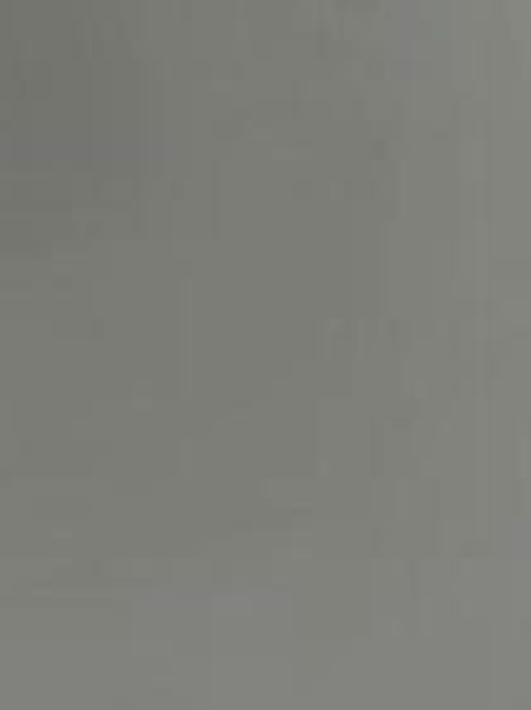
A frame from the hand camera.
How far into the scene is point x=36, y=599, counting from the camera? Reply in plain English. About 26.7 centimetres.
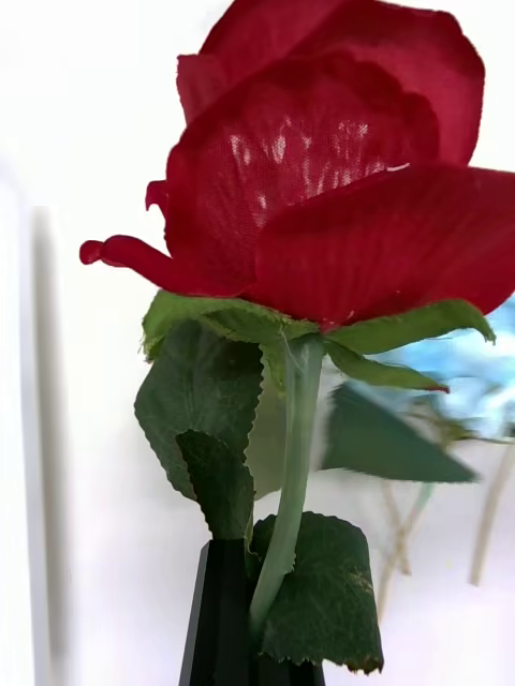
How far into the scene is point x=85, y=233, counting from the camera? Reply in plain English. About 26.6 centimetres.
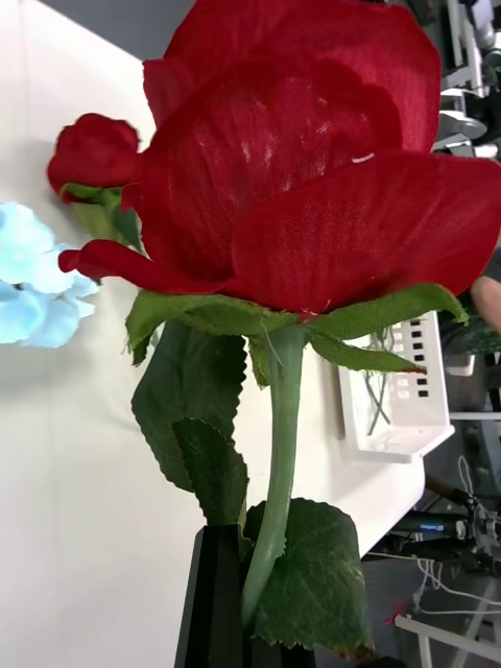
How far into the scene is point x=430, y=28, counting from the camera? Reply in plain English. About 394.7 centimetres.
